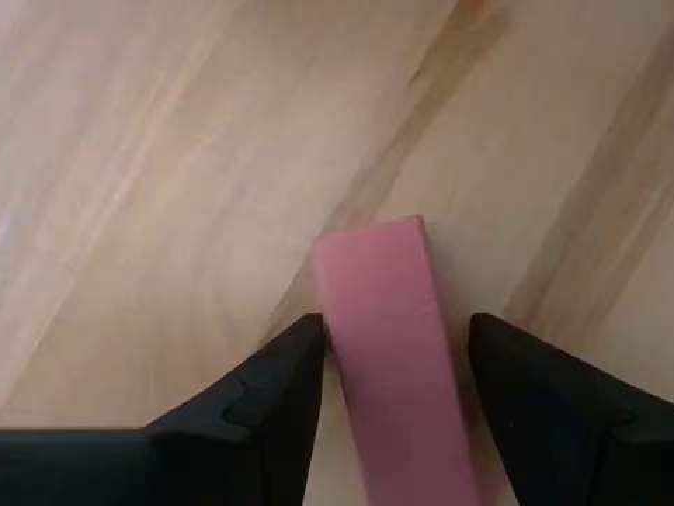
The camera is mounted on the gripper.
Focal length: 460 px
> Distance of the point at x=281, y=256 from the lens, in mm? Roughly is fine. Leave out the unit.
107
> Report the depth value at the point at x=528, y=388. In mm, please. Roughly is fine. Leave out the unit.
73
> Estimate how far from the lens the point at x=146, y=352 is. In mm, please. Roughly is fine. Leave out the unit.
108
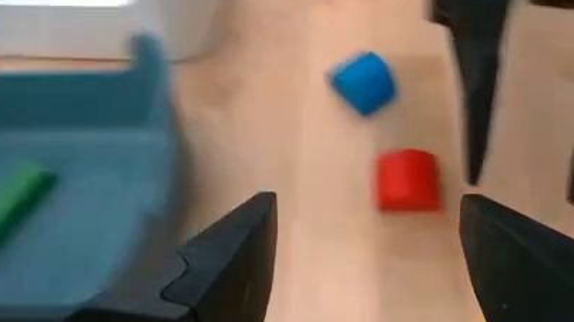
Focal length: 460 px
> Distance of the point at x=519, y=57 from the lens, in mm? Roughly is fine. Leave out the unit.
303
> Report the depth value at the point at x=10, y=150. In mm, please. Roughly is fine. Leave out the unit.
308
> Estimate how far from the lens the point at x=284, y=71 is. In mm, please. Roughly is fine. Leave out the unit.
321
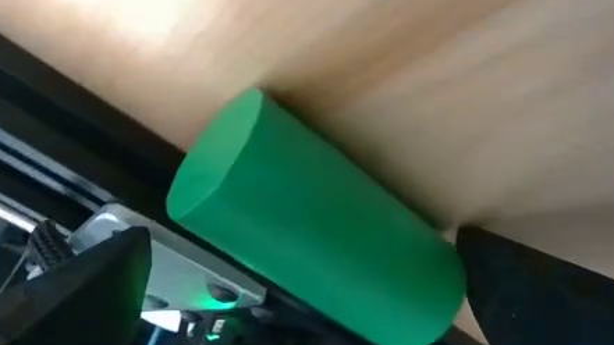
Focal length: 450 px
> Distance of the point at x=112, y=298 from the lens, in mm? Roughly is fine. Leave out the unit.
83
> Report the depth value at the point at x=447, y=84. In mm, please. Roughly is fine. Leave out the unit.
73
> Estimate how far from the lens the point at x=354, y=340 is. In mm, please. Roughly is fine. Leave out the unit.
131
